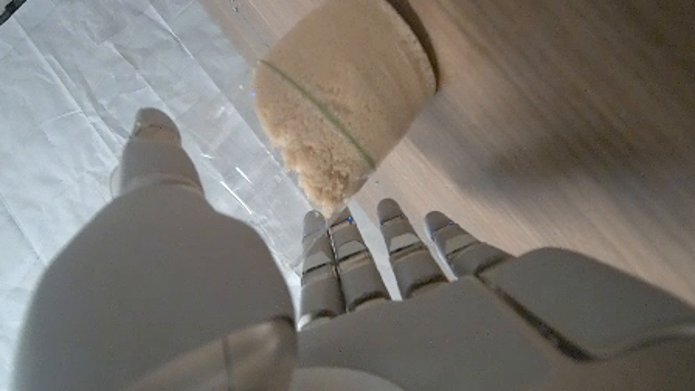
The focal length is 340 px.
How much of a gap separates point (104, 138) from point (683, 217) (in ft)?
2.719

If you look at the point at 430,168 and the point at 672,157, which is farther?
the point at 430,168

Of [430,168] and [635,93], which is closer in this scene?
[635,93]

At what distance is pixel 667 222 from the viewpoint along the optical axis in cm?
10.7

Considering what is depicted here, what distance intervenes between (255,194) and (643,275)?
1.964 feet

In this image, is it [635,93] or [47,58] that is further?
[47,58]

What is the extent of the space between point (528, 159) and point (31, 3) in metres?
1.031

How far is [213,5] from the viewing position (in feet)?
1.900

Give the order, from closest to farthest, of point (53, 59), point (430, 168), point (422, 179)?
1. point (430, 168)
2. point (422, 179)
3. point (53, 59)

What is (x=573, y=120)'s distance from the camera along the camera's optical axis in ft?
0.363

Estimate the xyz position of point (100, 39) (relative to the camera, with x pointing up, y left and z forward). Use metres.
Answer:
(0.307, 0.531, 0.702)

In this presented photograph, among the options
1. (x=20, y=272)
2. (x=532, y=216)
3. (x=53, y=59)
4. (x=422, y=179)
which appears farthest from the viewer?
(x=53, y=59)

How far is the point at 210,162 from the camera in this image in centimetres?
66.5

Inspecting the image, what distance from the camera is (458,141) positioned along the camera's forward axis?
17.7 centimetres

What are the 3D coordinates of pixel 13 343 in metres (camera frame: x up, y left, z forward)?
(-0.271, 0.665, 0.606)

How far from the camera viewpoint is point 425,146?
214mm

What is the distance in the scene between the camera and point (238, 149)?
2.199 feet

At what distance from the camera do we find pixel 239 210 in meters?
0.652

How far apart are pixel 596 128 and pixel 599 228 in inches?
1.73

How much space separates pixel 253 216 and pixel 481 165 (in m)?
0.540

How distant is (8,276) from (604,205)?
93.5 cm

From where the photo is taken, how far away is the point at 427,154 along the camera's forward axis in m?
0.220

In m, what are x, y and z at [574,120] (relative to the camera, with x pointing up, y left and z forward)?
(0.020, -0.066, 0.110)
